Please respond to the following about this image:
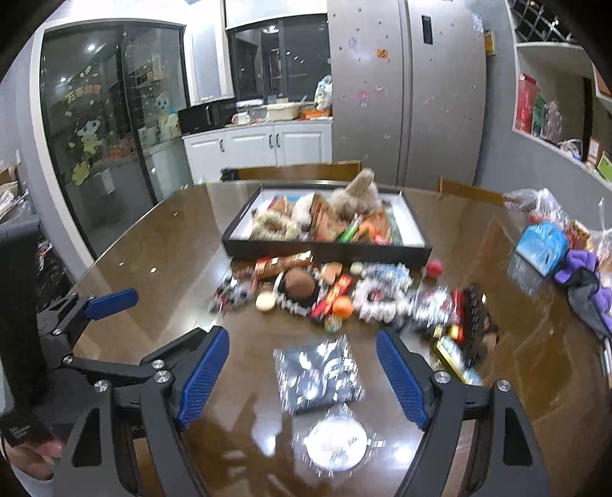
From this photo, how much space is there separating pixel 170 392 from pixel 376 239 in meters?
0.34

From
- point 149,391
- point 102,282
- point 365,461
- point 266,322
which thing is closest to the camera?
point 149,391

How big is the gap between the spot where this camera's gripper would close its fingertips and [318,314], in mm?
140

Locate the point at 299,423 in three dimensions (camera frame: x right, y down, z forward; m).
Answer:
(-0.002, 0.148, 0.182)

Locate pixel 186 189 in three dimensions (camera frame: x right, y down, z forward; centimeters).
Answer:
(-37.0, -24.0, 66.7)

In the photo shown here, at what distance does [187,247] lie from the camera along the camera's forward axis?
0.41 m

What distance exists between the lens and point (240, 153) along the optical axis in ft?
5.78

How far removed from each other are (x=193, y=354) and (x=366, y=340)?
205 mm

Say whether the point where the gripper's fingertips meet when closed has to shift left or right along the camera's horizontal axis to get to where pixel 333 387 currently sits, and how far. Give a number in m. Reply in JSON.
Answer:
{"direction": "right", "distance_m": 0.030}

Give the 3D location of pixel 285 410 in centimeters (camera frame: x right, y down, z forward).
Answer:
(-1.5, 13.9, 19.4)

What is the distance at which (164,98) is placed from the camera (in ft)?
4.69

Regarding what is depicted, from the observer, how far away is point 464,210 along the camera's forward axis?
47.8cm

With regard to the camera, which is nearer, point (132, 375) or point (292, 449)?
point (132, 375)

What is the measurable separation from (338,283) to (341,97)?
1.19m

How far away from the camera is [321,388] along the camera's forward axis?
0.20 m

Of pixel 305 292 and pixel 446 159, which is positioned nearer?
pixel 305 292

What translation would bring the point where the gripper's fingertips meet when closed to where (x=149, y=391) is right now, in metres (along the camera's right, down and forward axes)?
(-0.055, 0.008, -0.068)

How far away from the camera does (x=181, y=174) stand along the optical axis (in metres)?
2.05

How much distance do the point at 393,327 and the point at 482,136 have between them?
4.902ft

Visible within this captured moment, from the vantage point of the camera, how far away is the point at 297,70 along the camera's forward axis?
1570mm

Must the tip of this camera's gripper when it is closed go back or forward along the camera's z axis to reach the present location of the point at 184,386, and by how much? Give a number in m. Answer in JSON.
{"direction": "back", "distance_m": 0.062}

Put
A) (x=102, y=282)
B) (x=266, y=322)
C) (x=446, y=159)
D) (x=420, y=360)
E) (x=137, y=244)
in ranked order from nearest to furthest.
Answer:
1. (x=420, y=360)
2. (x=266, y=322)
3. (x=102, y=282)
4. (x=137, y=244)
5. (x=446, y=159)

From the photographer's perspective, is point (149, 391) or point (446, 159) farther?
point (446, 159)

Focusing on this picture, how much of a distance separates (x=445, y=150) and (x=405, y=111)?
0.32 m

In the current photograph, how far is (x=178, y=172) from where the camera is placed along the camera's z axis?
2000 mm

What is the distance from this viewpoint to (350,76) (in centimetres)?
93.1

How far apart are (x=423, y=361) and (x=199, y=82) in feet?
8.67
